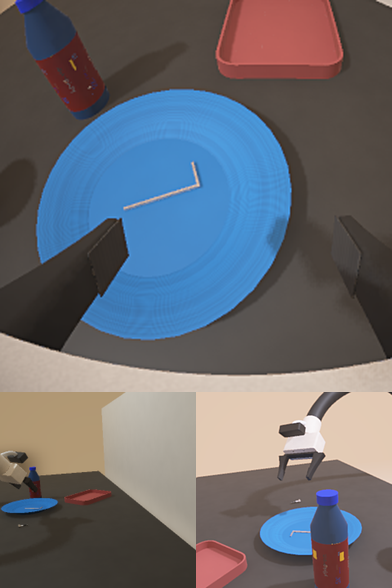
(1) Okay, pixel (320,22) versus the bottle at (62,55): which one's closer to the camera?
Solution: The bottle at (62,55).
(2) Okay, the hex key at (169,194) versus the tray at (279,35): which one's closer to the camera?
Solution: The hex key.
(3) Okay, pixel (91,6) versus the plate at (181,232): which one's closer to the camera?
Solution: The plate at (181,232).
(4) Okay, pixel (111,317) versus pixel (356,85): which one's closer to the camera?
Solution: Pixel (111,317).
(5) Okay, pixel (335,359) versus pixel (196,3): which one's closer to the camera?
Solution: Pixel (335,359).
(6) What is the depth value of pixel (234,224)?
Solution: 22.9 centimetres.
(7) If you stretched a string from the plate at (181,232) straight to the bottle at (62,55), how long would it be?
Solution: 21.1 centimetres.
